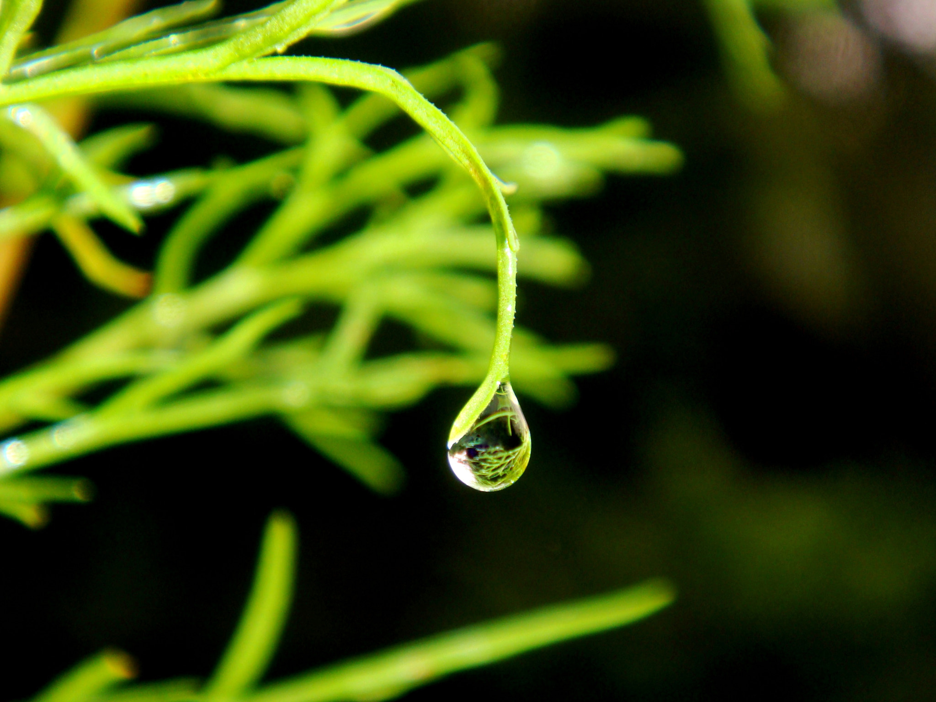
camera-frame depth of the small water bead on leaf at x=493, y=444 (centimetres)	4.6
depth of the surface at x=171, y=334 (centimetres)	7.2
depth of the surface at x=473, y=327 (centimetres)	7.7
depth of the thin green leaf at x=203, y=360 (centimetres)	5.7
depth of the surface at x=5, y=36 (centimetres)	3.6
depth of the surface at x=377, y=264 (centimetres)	7.3
